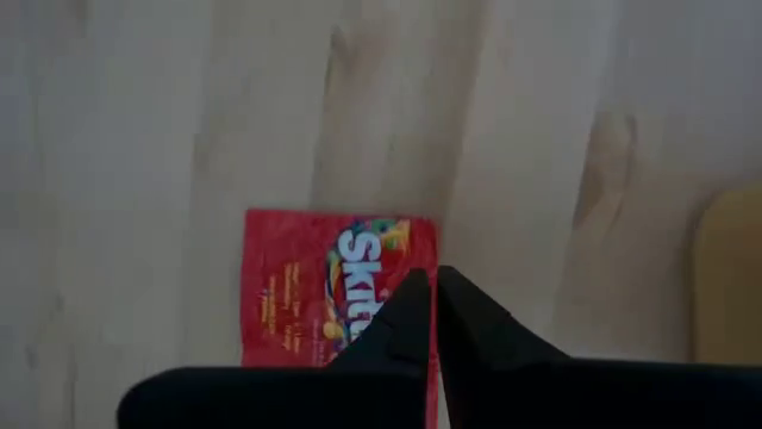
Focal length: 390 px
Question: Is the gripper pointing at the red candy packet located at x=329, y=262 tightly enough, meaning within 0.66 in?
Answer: nope

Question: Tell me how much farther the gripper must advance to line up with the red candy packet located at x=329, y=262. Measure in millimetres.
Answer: 22 mm

